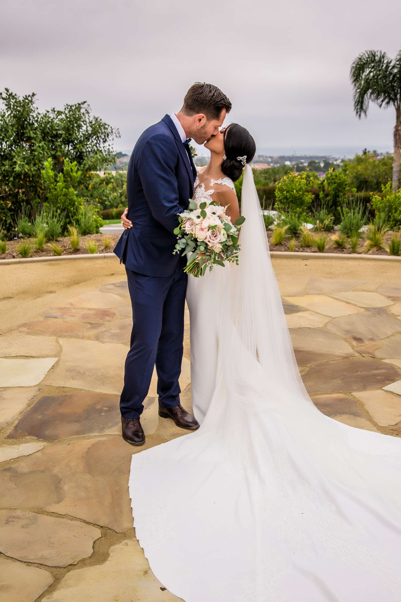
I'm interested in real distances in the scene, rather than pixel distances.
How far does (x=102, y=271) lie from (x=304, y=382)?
4191mm

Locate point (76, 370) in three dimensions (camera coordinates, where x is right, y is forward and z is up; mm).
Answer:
(-997, 3812, -554)

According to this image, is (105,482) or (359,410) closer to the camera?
(105,482)

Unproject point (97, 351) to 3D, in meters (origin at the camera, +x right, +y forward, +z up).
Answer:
(-0.91, 4.17, -0.44)

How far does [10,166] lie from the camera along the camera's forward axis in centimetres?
978

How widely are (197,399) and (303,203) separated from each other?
744 centimetres

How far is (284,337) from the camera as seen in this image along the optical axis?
2.95 meters

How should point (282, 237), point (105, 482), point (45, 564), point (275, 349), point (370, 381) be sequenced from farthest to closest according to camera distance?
point (282, 237) → point (370, 381) → point (275, 349) → point (105, 482) → point (45, 564)

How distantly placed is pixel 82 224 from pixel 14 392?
6259 mm

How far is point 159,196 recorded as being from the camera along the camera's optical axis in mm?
2553

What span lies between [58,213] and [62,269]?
2300 millimetres

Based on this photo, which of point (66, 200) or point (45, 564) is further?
point (66, 200)

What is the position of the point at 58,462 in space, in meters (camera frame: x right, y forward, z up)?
(-0.79, 2.66, -0.90)

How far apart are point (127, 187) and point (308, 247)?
20.3 feet

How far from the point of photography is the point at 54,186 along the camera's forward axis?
9.18 meters

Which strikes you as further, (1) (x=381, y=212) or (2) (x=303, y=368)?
(1) (x=381, y=212)

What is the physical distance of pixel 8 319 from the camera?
195 inches

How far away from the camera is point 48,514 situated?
7.38 feet

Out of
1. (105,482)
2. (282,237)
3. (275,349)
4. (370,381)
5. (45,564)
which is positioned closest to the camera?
(45,564)

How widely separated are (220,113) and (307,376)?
2081 mm

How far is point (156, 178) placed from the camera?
2.54 metres

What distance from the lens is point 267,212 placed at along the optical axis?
10.0 meters

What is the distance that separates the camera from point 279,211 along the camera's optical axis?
32.3 feet
